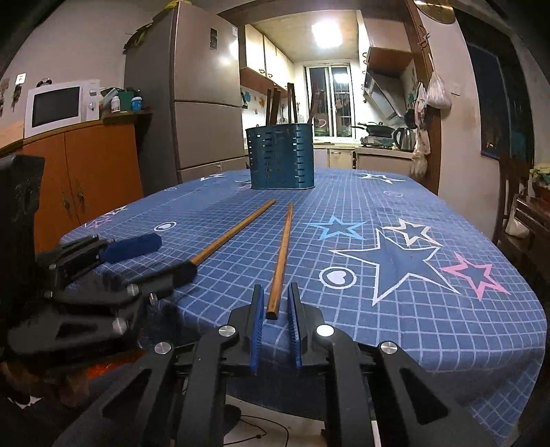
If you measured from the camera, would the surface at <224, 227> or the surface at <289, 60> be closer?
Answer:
The surface at <224, 227>
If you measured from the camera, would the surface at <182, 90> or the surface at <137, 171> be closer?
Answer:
The surface at <182, 90>
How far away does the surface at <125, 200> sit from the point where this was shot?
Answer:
0.866 metres
